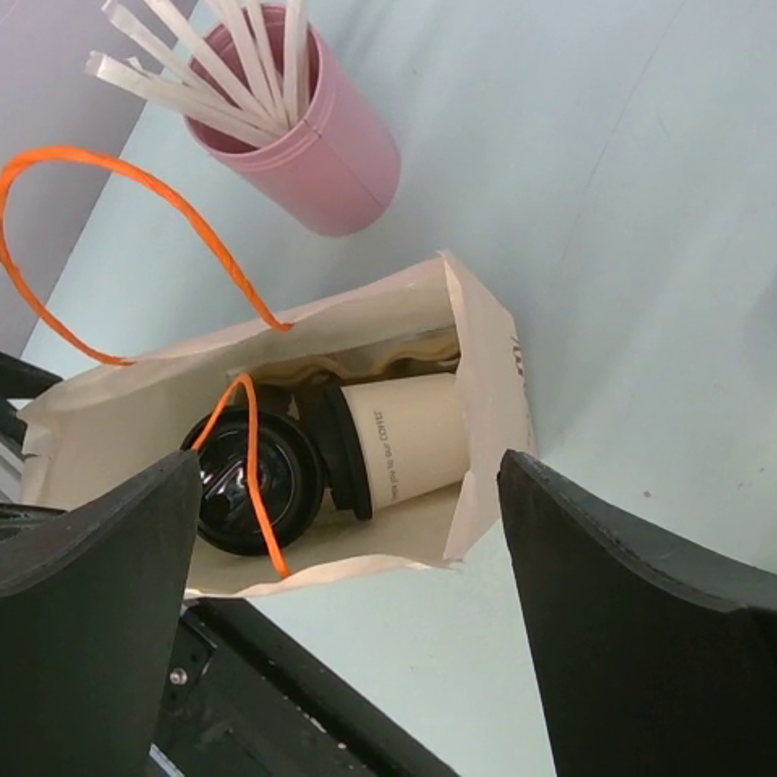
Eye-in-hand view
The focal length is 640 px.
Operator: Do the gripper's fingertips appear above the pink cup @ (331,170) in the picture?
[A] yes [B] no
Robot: B
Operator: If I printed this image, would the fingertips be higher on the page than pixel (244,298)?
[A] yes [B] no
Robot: B
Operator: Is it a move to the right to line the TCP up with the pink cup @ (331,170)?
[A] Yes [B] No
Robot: B
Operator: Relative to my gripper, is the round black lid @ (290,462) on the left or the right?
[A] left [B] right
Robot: A
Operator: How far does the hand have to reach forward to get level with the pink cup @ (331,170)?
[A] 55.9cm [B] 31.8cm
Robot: B
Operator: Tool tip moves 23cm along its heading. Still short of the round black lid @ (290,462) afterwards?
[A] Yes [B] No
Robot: B
